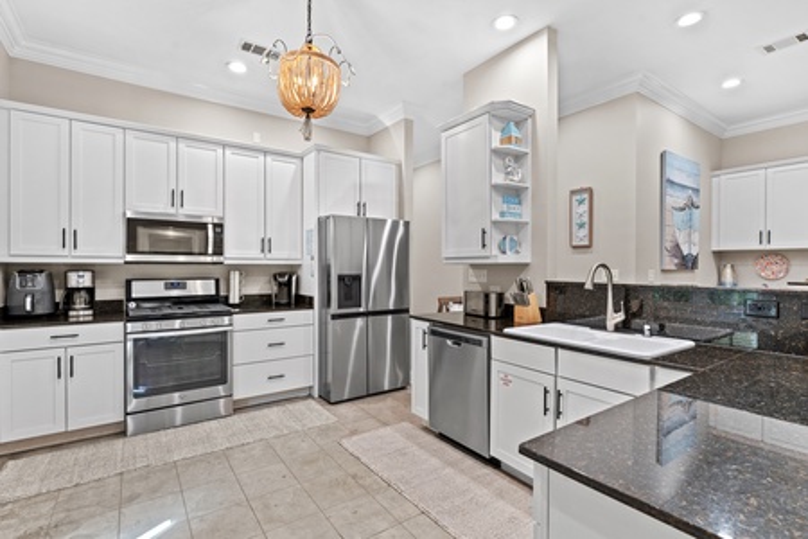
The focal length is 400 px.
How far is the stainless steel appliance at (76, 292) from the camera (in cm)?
328.7
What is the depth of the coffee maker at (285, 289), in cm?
421.9
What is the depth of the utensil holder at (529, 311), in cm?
275.6
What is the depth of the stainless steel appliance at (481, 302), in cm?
310.7
